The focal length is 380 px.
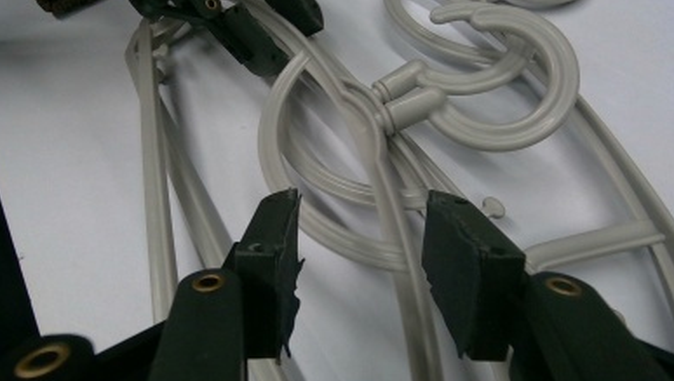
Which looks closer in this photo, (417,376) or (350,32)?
(417,376)

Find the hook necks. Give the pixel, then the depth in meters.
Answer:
(408,96), 0.175 meters

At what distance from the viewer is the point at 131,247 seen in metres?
0.181

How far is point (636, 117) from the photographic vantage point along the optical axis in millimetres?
192

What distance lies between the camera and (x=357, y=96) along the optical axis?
0.599 feet

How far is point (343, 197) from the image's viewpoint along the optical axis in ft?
0.581

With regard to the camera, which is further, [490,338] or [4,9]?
[4,9]

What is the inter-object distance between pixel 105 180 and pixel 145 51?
0.088 metres

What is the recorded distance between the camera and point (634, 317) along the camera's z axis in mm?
144

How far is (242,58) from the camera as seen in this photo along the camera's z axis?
194 millimetres

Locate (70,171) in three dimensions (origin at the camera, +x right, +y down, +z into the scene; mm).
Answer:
(-153, -11, 210)

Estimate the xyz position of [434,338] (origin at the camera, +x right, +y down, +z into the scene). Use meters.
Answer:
(0.032, 0.049, 0.126)

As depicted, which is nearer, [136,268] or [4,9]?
[136,268]

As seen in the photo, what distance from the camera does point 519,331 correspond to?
7.0cm

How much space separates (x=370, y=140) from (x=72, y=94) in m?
0.205

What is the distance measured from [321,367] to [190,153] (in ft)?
0.433

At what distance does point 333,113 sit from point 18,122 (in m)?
0.205

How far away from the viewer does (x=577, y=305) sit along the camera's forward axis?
0.063 m
